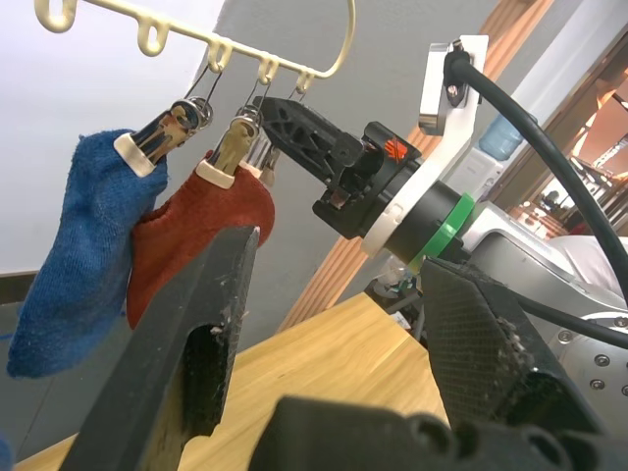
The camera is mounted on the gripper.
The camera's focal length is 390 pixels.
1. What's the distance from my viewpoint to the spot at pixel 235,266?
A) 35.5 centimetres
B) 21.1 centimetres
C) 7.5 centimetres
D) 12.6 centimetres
C) 7.5 centimetres
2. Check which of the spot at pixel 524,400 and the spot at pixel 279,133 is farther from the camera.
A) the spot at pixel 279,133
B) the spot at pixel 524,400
A) the spot at pixel 279,133
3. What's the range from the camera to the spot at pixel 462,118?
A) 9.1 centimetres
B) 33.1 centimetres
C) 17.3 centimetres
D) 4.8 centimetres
C) 17.3 centimetres
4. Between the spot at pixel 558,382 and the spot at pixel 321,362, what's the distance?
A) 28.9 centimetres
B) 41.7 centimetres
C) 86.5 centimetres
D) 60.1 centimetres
B) 41.7 centimetres
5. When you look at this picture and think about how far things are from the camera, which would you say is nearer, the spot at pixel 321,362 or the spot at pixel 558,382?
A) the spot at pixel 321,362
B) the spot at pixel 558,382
B) the spot at pixel 558,382
